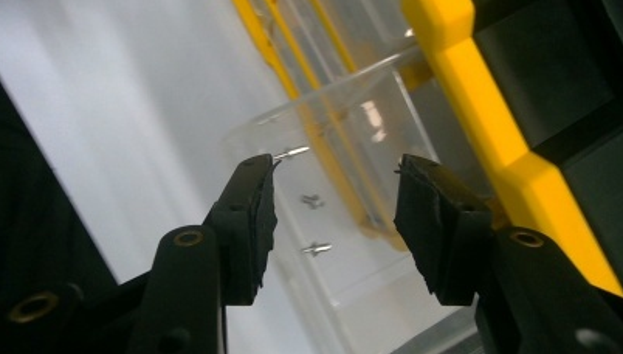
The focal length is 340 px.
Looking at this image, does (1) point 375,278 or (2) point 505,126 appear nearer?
(2) point 505,126

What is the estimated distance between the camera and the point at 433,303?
461mm

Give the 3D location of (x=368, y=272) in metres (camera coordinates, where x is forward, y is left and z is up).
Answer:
(0.446, -0.075, -0.126)

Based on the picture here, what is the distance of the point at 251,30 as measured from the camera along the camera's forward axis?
1.325 feet

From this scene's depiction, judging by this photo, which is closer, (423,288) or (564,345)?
(564,345)

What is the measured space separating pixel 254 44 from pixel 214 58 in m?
0.053

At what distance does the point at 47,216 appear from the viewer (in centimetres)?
42.6

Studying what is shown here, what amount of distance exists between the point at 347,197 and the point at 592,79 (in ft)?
0.999

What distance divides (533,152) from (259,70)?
1.154ft

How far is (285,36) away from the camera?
1.027ft

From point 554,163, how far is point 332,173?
1.001 feet

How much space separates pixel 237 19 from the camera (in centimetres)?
42.3

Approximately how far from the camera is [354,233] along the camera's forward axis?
1.456 ft

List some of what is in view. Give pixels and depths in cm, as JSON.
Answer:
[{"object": "cabinet", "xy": [478, 104], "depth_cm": 13.7}]

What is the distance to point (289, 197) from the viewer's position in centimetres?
43.1

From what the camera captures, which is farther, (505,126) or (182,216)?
(182,216)

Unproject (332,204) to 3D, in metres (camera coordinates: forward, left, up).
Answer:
(0.440, -0.027, -0.035)

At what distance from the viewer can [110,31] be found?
0.397 metres
